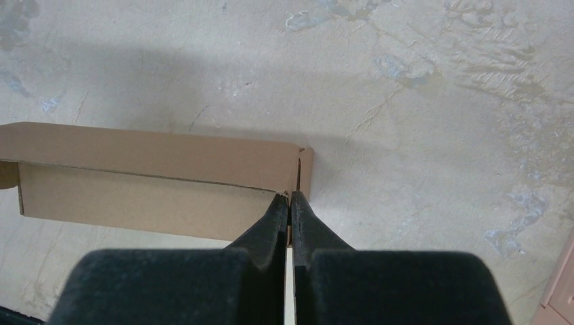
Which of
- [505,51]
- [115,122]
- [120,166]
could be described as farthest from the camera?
[115,122]

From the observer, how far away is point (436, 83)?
8.90 inches

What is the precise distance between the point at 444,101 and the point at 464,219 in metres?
0.10

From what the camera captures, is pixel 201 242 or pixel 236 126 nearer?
pixel 236 126

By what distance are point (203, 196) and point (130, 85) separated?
158 millimetres

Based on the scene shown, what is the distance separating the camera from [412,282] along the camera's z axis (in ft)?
0.10

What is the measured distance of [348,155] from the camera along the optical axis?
0.25m

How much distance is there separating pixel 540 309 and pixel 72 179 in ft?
1.22

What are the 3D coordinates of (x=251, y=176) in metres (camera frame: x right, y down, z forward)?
(-0.020, 0.004, 0.144)

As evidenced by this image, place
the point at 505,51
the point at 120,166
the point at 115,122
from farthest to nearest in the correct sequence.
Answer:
the point at 115,122 → the point at 505,51 → the point at 120,166

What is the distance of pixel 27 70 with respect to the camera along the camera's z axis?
10.55 inches

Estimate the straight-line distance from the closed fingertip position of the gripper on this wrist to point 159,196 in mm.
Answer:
78

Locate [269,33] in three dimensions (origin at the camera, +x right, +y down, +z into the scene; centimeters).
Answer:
(-1.8, -10.7, 23.4)

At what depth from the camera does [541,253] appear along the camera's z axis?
0.24 meters

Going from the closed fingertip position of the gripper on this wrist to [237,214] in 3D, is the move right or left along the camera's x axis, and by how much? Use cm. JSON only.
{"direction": "left", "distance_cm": 3.0}

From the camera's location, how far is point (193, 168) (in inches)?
5.83

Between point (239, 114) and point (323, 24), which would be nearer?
point (323, 24)

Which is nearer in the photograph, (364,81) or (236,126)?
(364,81)

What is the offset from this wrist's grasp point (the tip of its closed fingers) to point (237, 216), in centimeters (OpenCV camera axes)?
(-3.0, 1.3, 1.7)

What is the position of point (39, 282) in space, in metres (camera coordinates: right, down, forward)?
(-0.280, 0.127, 0.322)

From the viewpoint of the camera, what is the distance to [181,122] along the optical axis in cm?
26.0

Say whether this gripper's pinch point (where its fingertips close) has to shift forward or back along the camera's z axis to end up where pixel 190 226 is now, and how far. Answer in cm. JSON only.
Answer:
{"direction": "forward", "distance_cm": 2.3}

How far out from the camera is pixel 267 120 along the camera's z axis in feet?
0.82

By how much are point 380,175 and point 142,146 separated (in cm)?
17.9

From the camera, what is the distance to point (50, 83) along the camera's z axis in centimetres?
26.8

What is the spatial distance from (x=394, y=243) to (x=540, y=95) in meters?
0.16

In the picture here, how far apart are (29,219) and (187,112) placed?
218mm
